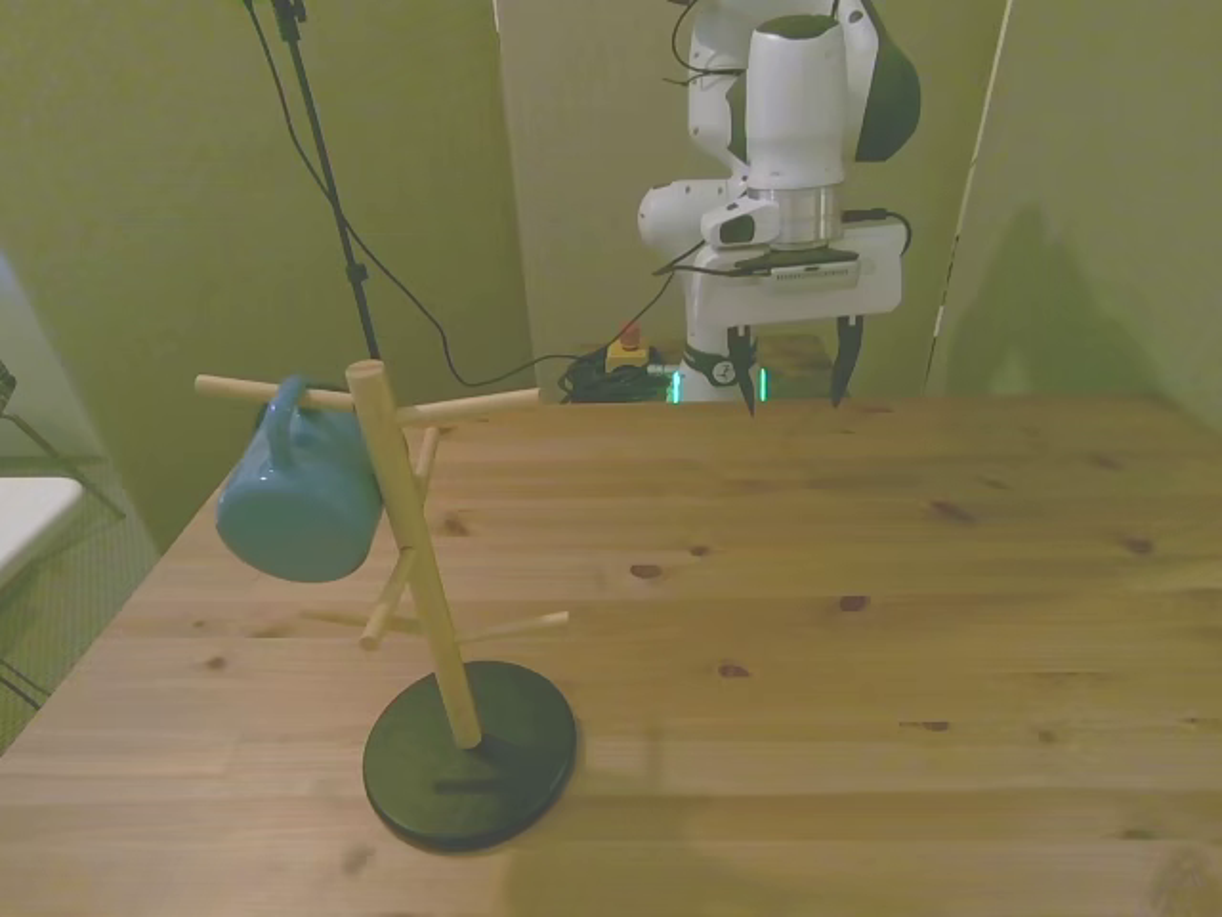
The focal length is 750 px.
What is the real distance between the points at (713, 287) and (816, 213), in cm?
11.1
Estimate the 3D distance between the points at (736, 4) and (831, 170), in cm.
30.5
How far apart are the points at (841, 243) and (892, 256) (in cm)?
5.0
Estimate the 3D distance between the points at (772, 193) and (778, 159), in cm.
2.8
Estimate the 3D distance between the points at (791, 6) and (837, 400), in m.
0.421
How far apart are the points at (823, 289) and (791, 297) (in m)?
0.030
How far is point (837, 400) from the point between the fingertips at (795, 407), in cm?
4.2
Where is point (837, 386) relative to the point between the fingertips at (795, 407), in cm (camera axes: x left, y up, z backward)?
-3.7, 2.0, 2.2
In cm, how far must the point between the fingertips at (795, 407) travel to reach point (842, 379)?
5.6
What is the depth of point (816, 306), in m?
0.711
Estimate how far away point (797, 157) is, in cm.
63.1
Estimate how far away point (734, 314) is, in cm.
71.5
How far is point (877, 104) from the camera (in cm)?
68.2
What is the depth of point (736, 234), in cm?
66.7
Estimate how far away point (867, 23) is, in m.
0.733
